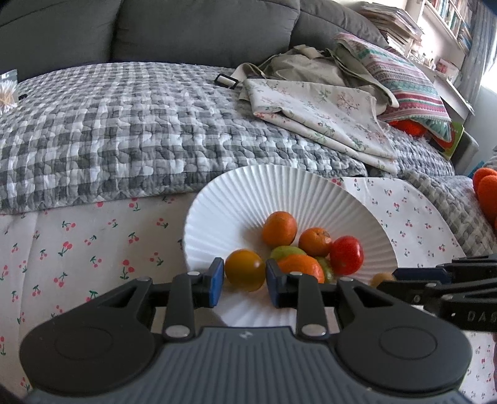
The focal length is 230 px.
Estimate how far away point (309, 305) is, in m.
0.074
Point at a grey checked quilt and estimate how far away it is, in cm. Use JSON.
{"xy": [109, 131], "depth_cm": 22.6}
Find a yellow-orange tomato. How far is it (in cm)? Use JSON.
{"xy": [244, 267], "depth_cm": 14.5}
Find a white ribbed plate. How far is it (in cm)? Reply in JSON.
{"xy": [226, 216], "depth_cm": 21.9}
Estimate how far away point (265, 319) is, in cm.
15.4
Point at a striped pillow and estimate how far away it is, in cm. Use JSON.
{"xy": [420, 103], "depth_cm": 44.3}
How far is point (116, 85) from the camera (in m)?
0.341
